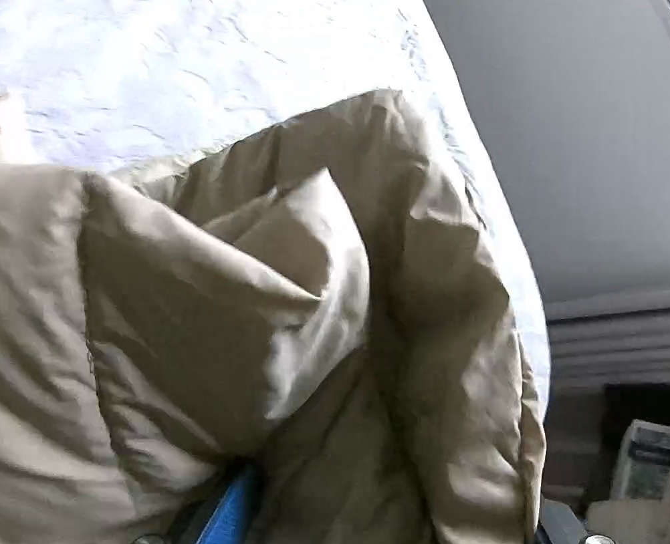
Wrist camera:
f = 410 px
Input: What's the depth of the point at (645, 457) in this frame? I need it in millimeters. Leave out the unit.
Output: 600
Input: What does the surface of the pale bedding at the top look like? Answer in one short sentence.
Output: It is whitish with a crinkled, wrinkly texture.
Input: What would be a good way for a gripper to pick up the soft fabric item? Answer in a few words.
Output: Pinch a raised fold
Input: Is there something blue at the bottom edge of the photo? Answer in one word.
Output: Yes
